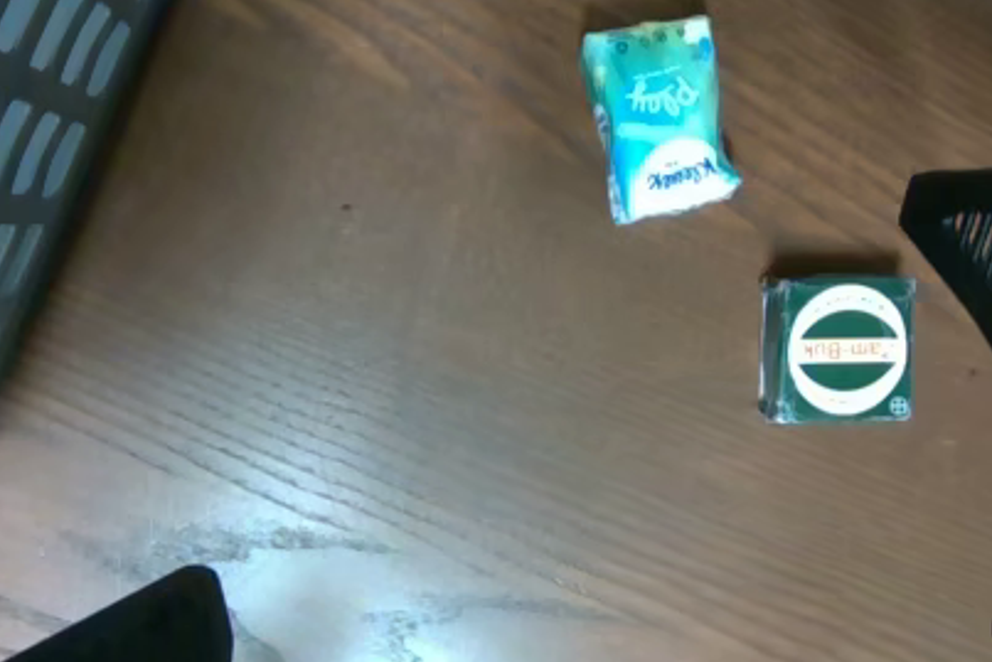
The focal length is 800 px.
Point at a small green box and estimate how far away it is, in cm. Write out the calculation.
Position in the image: (838, 318)
Edges: (761, 349), (909, 349)
Size in the image = 909 - 761 = 148 px
Real size ≈ 6.6 cm
Depth = focal length * real size / size in the image = 800 * 6.6 / 148 = 35.7 cm
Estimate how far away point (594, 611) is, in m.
0.358
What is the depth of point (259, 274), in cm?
32.5
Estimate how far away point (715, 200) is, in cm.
35.6
